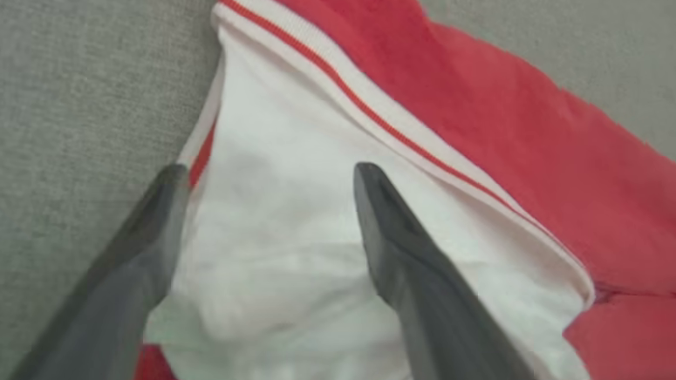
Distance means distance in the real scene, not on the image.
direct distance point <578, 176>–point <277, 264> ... 159mm
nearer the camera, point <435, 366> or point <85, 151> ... point <435, 366>
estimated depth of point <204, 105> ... 125mm
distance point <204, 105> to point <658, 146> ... 274mm
